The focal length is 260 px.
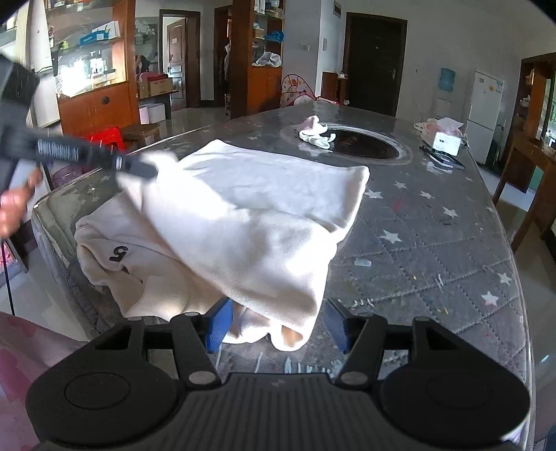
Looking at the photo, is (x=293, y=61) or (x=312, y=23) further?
(x=293, y=61)

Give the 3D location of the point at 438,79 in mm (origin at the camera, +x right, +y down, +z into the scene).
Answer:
(2548, -2544, 2898)

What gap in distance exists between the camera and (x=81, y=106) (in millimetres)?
1342

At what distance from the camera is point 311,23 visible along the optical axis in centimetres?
272.6

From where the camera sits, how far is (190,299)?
174mm

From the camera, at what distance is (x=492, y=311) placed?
0.178m

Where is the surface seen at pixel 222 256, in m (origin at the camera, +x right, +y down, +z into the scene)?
(-0.042, 0.013, 0.193)

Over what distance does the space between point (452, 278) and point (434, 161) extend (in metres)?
0.411

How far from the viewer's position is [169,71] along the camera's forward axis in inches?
158.01

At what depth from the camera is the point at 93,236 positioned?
0.214 metres

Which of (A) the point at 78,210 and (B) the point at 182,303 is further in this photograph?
(A) the point at 78,210

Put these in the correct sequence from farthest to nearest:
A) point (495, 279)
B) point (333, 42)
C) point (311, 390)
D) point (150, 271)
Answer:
1. point (333, 42)
2. point (495, 279)
3. point (150, 271)
4. point (311, 390)

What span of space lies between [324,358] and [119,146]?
78.23 inches

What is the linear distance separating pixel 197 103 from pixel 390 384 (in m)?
5.251

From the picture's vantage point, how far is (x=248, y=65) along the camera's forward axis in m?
2.814

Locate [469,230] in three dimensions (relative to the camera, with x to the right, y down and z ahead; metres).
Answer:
(0.264, -0.012, 0.284)

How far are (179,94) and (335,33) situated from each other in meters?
3.108

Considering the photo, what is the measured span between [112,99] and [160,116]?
84.02 inches

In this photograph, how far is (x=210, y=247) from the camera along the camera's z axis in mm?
196

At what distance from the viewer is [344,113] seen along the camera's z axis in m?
0.852

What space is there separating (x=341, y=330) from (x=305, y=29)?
4.148 meters

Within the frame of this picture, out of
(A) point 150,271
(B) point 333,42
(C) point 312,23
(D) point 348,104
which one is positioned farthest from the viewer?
(D) point 348,104
